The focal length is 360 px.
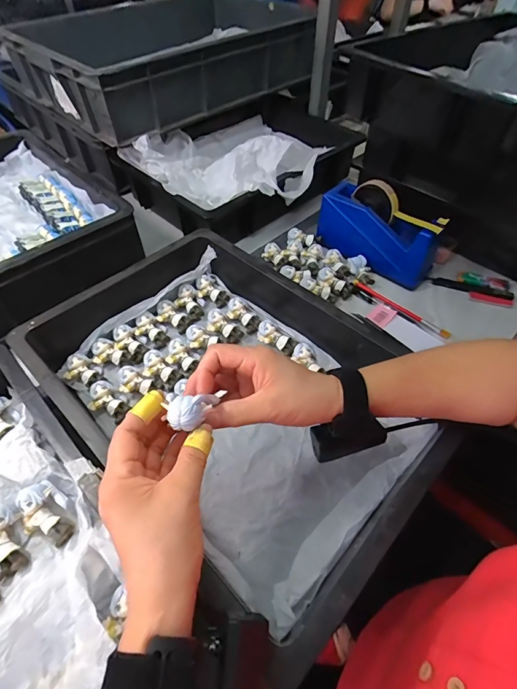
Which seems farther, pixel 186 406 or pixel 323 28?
pixel 323 28

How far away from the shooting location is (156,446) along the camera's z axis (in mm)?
291

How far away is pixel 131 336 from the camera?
52.4 centimetres

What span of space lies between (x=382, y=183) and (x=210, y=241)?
0.913 feet

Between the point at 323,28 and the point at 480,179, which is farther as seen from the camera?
the point at 323,28

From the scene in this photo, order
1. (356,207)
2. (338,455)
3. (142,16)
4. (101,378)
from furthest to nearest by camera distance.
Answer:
1. (142,16)
2. (356,207)
3. (101,378)
4. (338,455)

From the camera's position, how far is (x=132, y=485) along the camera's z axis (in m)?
0.228

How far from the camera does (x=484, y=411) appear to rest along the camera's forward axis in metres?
0.329

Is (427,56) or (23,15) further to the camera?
(23,15)

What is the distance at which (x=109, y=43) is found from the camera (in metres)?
0.836

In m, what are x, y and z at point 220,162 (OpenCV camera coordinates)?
(-0.074, -0.357, 0.711)

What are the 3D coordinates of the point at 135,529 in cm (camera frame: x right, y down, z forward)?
(-7.4, 11.0, 21.6)

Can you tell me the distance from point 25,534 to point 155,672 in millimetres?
237

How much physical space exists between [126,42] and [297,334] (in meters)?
0.845

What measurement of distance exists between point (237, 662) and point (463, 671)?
14.1 cm

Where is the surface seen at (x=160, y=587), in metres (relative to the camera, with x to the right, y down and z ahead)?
(-0.055, 0.136, 0.202)

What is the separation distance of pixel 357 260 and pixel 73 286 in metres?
0.457

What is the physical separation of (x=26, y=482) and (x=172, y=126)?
2.214 feet

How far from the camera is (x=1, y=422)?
41.2cm

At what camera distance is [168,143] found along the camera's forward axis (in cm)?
75.6

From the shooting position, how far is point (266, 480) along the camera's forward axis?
1.328 feet

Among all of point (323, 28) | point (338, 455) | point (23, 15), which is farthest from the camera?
point (23, 15)

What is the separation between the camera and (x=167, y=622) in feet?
0.644
